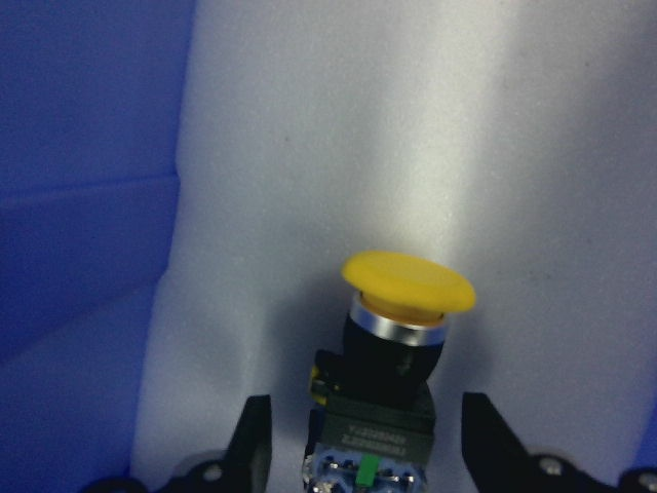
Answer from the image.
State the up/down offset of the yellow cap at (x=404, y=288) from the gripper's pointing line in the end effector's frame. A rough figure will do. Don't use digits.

Five centimetres up.

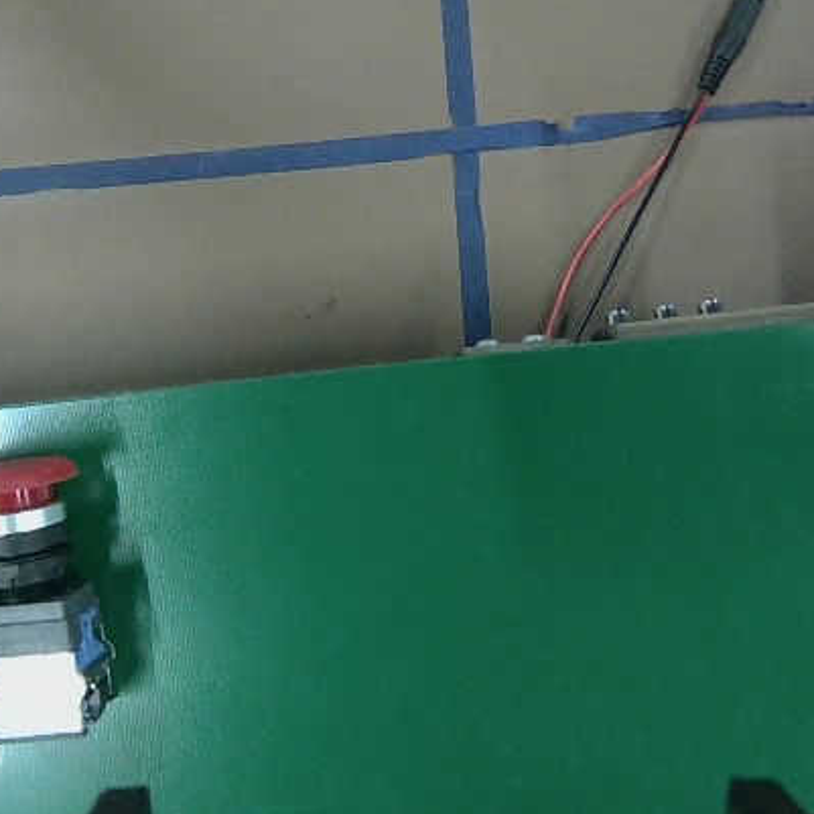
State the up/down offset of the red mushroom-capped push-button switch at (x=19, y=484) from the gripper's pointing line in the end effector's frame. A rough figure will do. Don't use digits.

Four centimetres up.

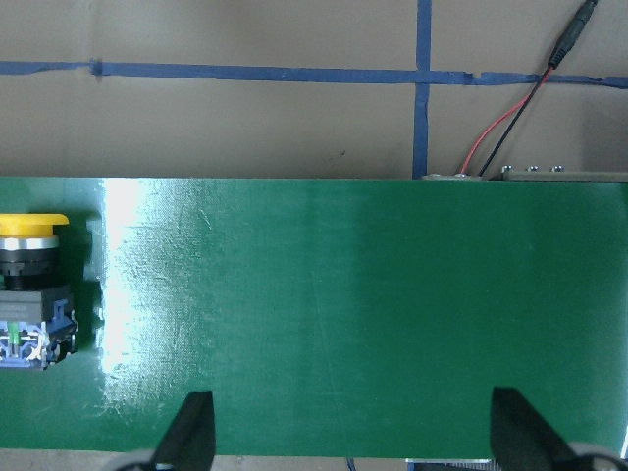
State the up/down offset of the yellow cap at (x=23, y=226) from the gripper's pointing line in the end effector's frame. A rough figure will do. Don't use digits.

Six centimetres up.

